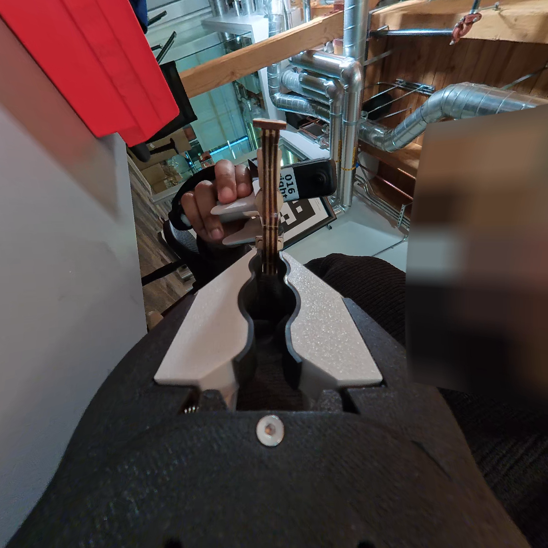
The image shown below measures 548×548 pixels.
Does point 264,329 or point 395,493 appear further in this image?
point 264,329

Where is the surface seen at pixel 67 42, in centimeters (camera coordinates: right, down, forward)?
(-19.3, -21.6, 21.4)

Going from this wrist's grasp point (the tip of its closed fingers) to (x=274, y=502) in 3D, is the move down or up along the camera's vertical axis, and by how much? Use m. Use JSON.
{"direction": "down", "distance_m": 0.055}

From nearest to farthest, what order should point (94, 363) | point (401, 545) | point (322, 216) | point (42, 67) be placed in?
point (401, 545) < point (94, 363) < point (42, 67) < point (322, 216)

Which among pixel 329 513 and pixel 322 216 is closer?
pixel 329 513

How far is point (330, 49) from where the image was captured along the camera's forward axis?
109.53 inches

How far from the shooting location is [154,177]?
3849 millimetres

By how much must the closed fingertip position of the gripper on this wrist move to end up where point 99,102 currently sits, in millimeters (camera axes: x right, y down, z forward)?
(-190, -173, 98)

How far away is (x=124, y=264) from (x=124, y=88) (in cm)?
20.6

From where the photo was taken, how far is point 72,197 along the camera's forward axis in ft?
0.54

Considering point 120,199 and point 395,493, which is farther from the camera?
point 120,199

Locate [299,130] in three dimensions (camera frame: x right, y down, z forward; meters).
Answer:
(0.421, -2.345, 3.744)

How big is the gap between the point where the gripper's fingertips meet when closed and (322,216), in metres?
0.77

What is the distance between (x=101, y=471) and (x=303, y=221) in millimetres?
863

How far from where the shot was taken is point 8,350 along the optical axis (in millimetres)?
80

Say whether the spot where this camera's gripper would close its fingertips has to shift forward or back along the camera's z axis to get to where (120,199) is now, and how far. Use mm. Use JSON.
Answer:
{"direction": "forward", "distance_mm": 98}

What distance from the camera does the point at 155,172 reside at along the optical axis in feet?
12.50

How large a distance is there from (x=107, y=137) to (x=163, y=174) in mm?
4159

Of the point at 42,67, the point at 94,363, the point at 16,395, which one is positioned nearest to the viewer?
the point at 16,395

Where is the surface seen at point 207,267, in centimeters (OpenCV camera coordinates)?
(-9.8, -1.0, 33.9)

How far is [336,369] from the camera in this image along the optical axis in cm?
6.7

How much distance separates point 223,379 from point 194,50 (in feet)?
21.03

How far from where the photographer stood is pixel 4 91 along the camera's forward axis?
15.0cm

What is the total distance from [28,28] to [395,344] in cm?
37.3

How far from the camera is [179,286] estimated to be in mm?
2912

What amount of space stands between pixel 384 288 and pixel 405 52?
11.500ft

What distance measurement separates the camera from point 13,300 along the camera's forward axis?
0.294 ft
